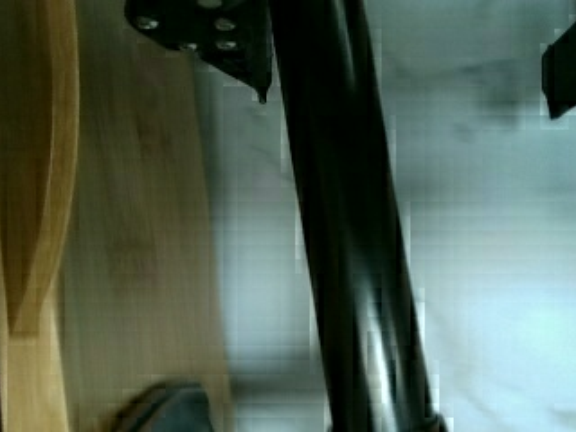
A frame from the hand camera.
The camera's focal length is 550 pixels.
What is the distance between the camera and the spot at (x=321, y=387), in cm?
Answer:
Somewhere near 20.3 cm.
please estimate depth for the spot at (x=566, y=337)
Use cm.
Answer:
Somewhere near 19.0 cm.
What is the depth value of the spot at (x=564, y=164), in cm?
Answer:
It's 19.3 cm away.
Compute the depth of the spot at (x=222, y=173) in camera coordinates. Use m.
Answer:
0.215 m.
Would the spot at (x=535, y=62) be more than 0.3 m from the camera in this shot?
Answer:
No
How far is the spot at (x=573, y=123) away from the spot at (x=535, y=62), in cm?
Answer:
roughly 2.6 cm
